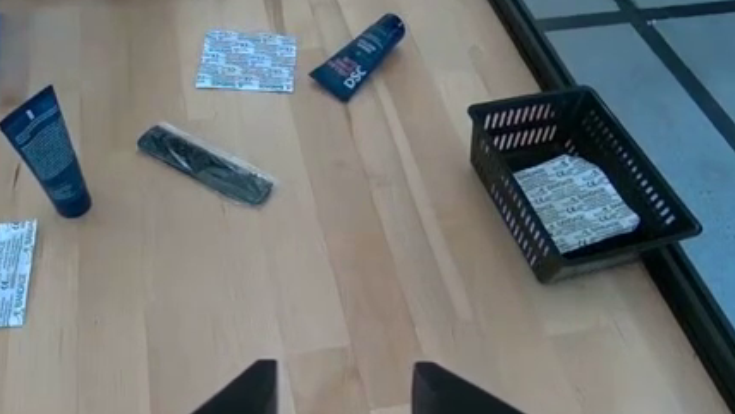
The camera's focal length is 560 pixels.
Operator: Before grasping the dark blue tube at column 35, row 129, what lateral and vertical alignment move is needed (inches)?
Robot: 7.3 to the left, 1.0 up
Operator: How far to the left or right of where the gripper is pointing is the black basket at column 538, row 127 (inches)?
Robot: 7.5 to the right
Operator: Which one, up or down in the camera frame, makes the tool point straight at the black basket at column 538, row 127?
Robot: up
